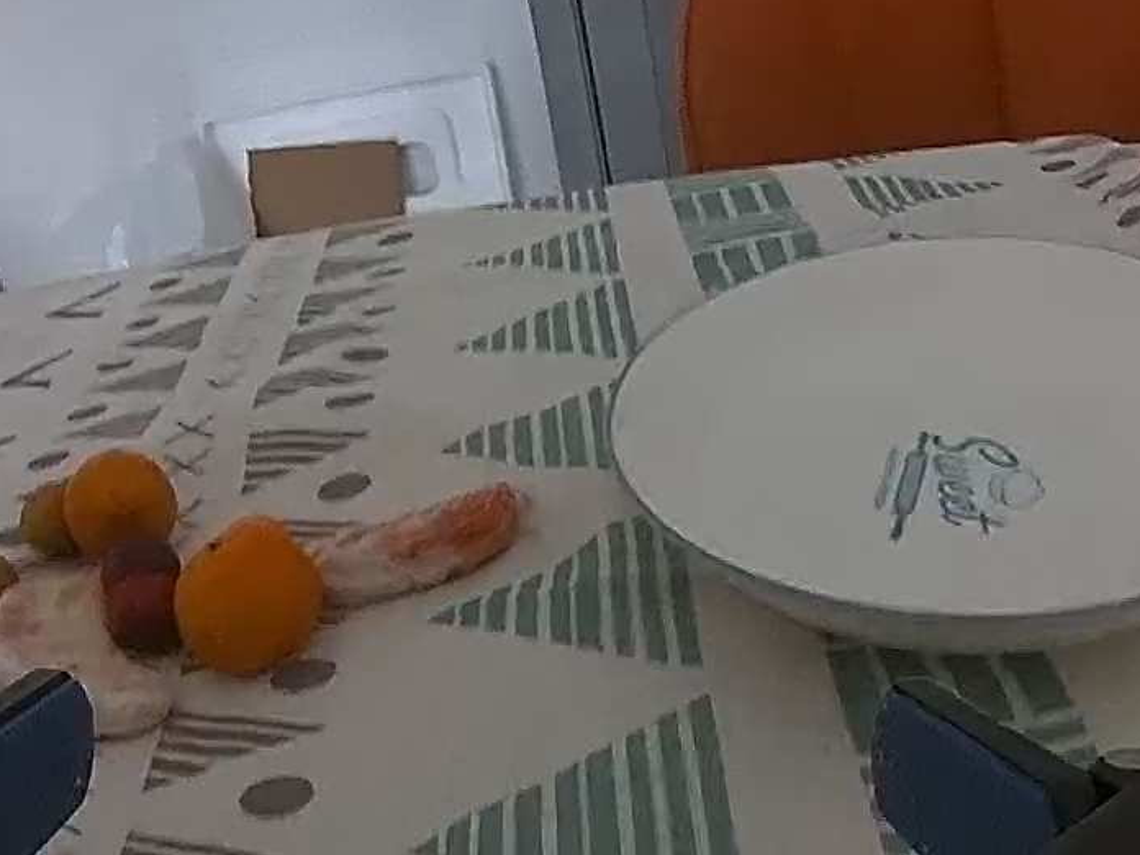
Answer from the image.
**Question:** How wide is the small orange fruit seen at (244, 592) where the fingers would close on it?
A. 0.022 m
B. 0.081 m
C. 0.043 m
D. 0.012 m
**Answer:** C

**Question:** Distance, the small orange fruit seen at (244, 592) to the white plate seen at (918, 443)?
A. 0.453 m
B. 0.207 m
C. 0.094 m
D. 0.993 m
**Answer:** B

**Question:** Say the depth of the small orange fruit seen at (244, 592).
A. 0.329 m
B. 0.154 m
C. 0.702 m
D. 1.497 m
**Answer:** A

